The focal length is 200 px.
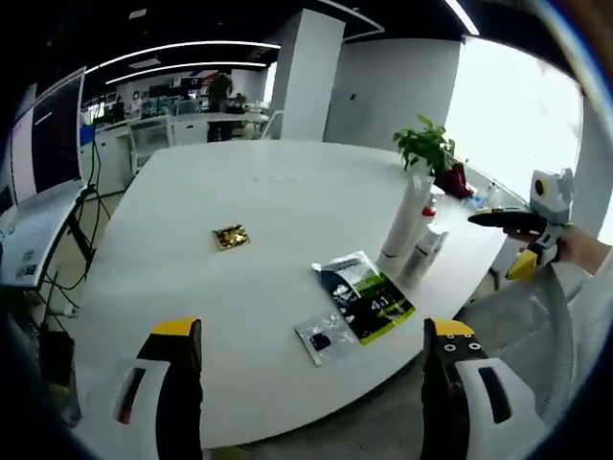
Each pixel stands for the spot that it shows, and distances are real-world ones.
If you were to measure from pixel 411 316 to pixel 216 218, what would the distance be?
42.4cm

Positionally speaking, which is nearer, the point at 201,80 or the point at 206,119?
the point at 206,119

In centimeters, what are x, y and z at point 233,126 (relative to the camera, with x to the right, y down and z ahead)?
(-135.0, -180.1, 302.0)

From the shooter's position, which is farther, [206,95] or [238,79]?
[238,79]

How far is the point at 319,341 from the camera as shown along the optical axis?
0.764 ft

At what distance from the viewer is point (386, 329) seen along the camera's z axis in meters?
0.257

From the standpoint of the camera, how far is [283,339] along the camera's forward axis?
22.9 centimetres

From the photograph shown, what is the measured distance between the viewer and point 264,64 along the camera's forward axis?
12.410ft

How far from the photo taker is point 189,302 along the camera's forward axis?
240mm

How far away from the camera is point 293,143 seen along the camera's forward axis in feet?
3.628

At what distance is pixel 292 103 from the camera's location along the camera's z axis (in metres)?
2.474

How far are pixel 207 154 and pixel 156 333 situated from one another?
87.8cm

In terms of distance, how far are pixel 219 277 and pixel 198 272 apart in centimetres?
3.9

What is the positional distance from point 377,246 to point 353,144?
3211 millimetres

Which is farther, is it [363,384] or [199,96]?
[199,96]

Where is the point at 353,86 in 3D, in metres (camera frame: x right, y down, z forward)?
(0.746, -2.469, 2.821)

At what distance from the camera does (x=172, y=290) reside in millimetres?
247
